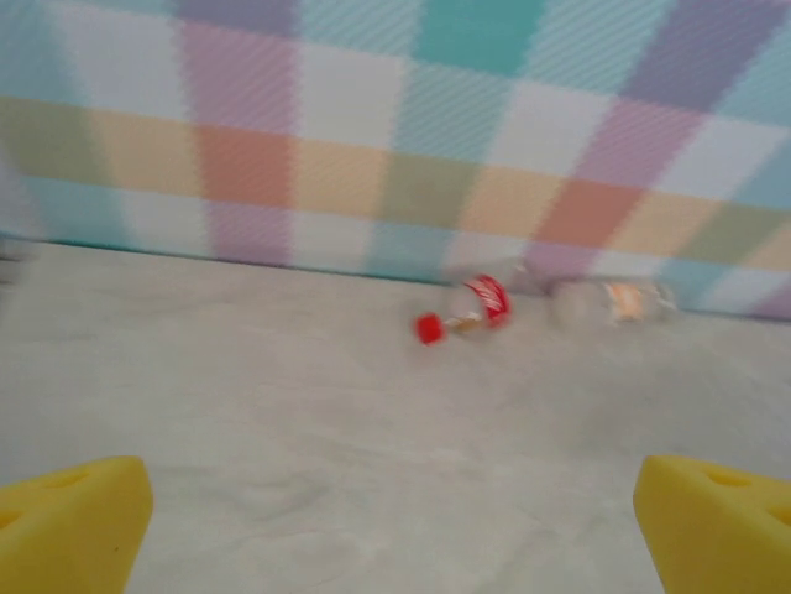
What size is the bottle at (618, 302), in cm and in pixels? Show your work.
True size ≈ 14.0 cm
Edges: (550, 306), (673, 299)
Apparent size = √((673 − 550)² + (306 − 299)²) = 123 px
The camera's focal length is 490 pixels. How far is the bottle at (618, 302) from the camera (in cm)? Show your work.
Depth = focal length × true size ÷ apparent size = 490 × 14.0 ÷ 123 = 55.8 cm
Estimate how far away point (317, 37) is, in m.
0.36
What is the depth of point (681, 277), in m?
0.59
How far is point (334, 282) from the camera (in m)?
0.55
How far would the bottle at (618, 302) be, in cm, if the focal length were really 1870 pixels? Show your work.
Depth = focal length × true size ÷ apparent size = 1870 × 14.0 ÷ 123 = 212.8 cm
